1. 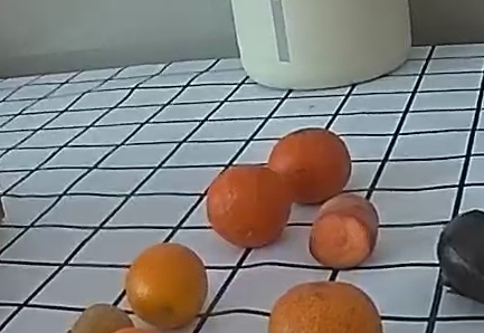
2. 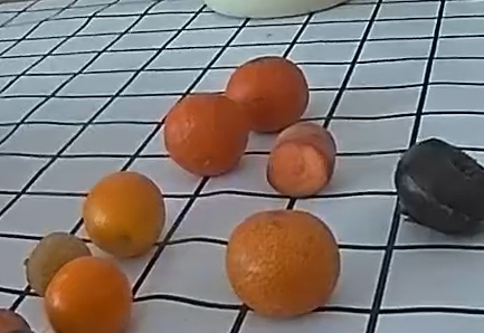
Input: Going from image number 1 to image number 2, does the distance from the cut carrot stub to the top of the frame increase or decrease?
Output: decrease
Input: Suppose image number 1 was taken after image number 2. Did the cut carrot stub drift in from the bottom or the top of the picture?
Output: the top
